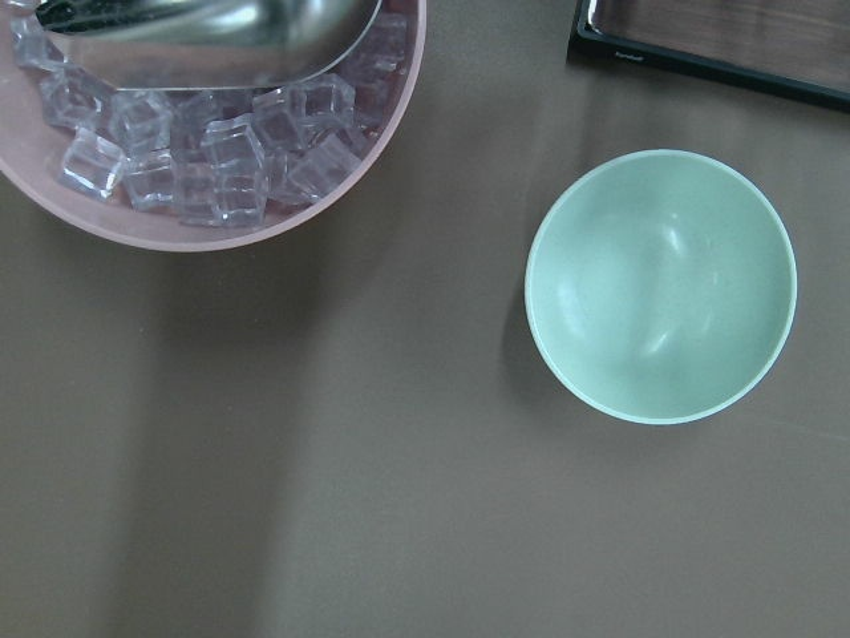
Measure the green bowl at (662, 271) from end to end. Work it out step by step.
Real span ~ 13.6 cm
Edges: (564, 384), (758, 190)
Apparent span = sqrt((758 - 564)**2 + (384 - 190)**2) = 274 px
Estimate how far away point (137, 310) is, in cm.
34.9
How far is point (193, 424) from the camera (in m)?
0.353
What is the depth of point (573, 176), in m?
0.356
